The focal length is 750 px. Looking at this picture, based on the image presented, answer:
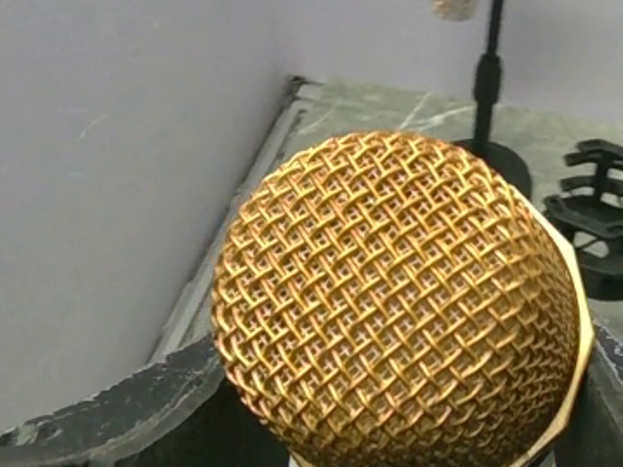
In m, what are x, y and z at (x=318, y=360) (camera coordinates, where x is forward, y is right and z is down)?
(0.093, 0.001, 0.015)

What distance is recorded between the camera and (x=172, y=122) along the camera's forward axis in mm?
631

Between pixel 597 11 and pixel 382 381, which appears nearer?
pixel 382 381

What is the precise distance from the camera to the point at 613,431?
0.076 meters

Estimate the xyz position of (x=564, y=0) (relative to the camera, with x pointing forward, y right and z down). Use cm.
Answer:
(69.9, 24.8, -22.9)

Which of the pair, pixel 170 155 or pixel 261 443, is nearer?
pixel 261 443

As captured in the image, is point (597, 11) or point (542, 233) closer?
point (542, 233)

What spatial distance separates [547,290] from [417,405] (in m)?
0.024

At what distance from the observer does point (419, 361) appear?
0.091m

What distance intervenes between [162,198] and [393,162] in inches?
21.76

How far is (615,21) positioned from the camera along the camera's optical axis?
0.695 m

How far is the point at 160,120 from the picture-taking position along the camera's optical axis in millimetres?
610

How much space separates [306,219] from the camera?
0.097 meters

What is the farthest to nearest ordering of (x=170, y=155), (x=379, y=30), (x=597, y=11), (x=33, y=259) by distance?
(x=379, y=30), (x=597, y=11), (x=170, y=155), (x=33, y=259)

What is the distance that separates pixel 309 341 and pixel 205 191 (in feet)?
2.056

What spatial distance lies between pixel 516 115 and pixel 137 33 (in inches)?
16.22

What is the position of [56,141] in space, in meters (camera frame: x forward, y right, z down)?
(0.491, -0.151, -0.056)

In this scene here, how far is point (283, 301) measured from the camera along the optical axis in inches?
3.71

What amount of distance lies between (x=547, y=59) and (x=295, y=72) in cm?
28.7

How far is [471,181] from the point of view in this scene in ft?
0.318

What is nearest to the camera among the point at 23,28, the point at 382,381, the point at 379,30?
the point at 382,381

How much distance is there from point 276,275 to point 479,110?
1.901 ft

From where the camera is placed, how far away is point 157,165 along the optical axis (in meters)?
0.619
